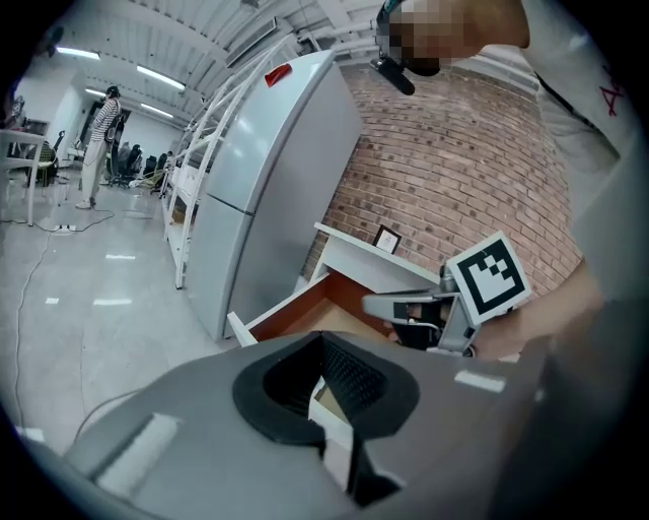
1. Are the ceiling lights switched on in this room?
Yes, they're on.
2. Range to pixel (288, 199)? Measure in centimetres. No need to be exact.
63
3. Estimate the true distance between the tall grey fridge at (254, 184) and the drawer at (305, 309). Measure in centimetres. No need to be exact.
44
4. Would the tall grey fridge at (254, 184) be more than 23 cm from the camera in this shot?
yes
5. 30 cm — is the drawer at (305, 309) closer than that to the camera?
no
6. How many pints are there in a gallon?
Eight pints
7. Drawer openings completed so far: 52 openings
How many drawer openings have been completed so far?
So far, 52 drawer openings have been completed.
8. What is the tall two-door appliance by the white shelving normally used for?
Keeping food cold
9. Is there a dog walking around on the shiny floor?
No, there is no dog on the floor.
